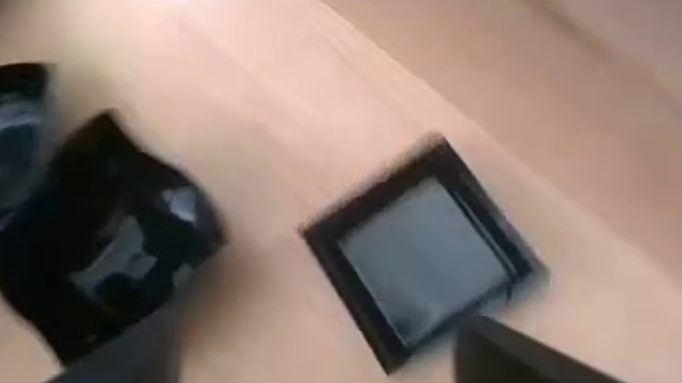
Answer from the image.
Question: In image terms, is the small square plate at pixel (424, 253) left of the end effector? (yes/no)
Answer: no

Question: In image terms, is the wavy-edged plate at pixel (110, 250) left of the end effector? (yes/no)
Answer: yes

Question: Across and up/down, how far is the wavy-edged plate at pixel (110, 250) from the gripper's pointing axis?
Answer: left by 7.6 cm, down by 3.4 cm

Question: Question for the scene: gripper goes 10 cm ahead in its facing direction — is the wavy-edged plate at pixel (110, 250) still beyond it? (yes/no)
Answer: yes

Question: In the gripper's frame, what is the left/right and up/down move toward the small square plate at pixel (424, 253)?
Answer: right by 4.7 cm, down by 2.4 cm

